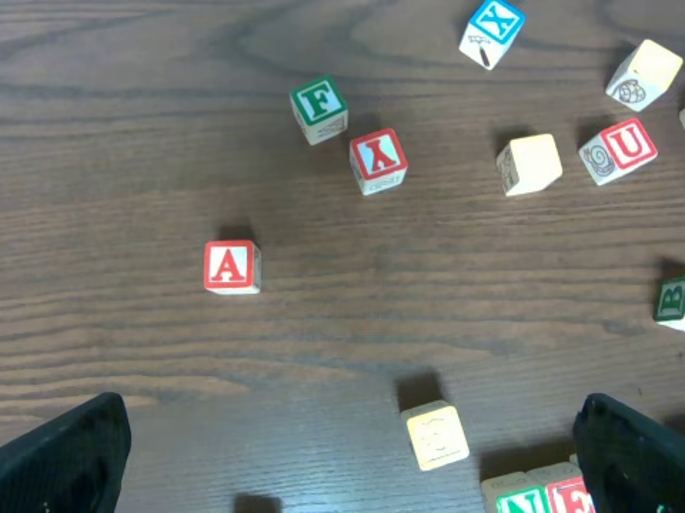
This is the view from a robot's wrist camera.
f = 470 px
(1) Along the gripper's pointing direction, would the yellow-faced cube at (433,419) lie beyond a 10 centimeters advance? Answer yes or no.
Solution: yes
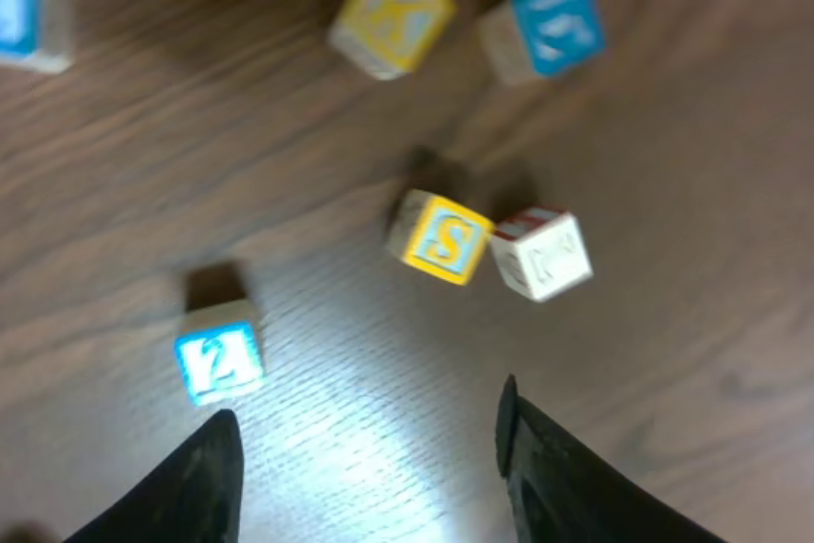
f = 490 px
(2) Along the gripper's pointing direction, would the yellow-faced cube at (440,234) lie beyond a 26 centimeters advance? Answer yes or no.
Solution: no
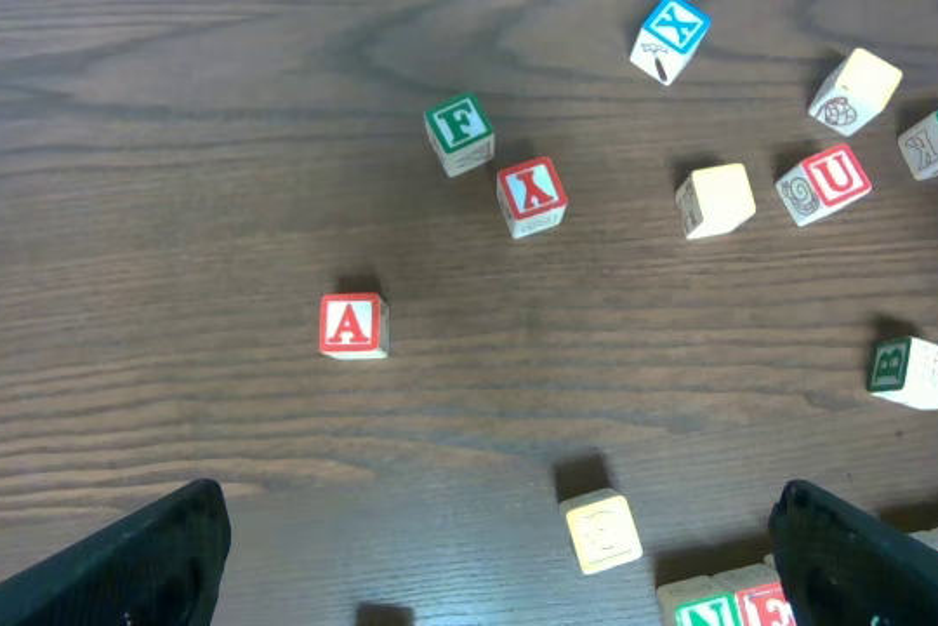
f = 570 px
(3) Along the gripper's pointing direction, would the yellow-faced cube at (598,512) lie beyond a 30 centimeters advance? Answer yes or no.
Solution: no
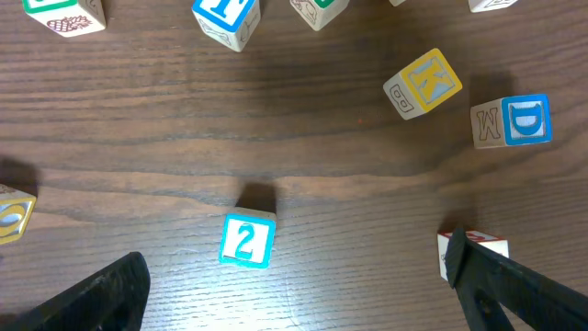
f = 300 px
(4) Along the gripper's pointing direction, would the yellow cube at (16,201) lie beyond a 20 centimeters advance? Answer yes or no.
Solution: no
